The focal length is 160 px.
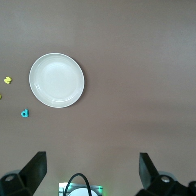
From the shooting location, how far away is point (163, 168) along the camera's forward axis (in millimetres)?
677

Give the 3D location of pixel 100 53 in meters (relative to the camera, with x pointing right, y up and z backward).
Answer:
(0.010, 0.162, -0.574)

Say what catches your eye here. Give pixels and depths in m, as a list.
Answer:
- round cream-beige plate [57, 80]: 0.599 m

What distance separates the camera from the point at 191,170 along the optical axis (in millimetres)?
675

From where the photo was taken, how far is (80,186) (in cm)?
71.2

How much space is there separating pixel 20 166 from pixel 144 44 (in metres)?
0.718

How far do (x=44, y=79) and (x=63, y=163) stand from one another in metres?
0.370

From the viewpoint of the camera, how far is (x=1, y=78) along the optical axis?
60.8 centimetres

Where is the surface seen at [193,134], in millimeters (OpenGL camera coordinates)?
(397, -152, -636)

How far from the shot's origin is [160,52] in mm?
565

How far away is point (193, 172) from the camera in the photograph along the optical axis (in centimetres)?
67.7

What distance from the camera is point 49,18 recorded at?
55.2 centimetres

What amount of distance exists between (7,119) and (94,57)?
16.82 inches

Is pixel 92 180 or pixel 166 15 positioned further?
pixel 92 180

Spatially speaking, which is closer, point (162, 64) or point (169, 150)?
point (162, 64)

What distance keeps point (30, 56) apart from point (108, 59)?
0.286 meters

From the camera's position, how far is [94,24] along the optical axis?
551mm

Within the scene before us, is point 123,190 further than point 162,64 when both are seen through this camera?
Yes
